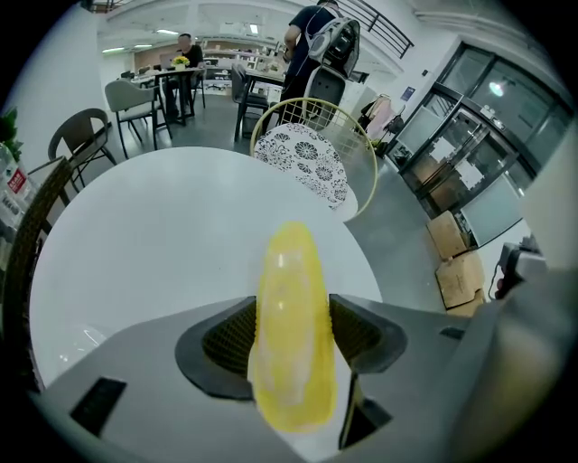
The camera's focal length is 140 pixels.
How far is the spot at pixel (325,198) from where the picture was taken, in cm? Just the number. 50.9
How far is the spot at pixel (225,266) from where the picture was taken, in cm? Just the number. 12.2
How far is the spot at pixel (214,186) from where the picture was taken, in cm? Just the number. 16.1
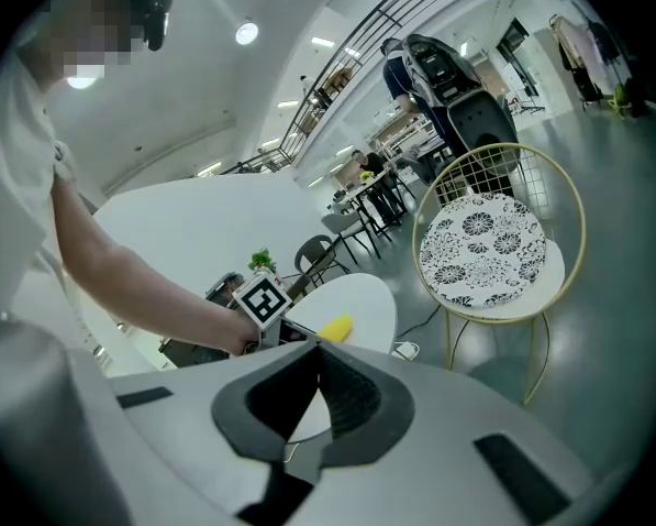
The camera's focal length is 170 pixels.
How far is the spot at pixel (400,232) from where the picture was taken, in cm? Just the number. 216.4
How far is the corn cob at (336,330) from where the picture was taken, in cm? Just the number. 33.4
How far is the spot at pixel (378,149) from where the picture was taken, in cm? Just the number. 373.6
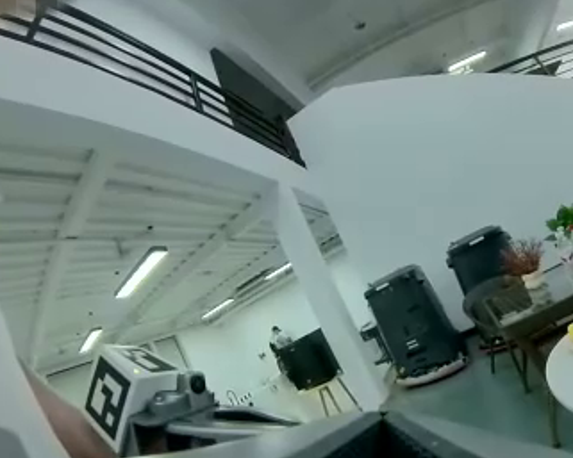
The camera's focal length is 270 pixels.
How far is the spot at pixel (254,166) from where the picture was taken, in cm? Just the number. 266.4
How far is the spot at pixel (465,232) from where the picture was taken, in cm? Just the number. 241.5
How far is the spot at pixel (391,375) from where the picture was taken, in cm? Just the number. 262.7
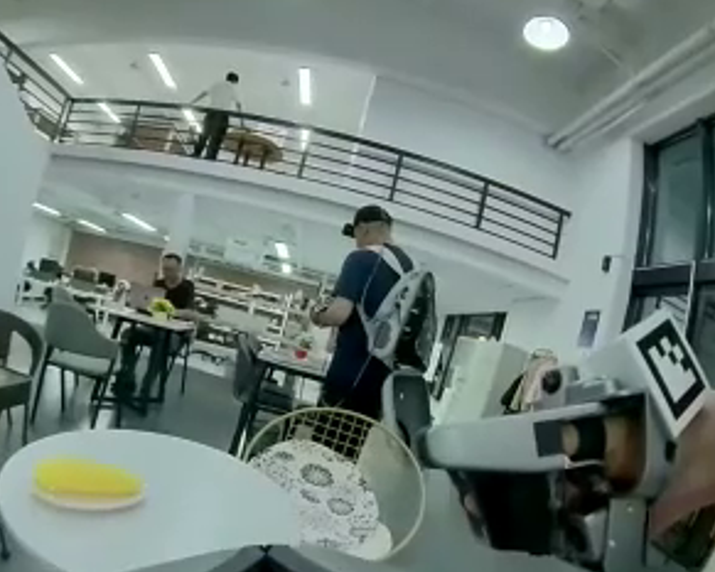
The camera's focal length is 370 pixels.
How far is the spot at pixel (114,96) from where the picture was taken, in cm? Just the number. 498.3
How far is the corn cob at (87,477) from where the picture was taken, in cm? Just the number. 38.0
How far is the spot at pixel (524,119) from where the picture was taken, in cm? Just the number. 531.2
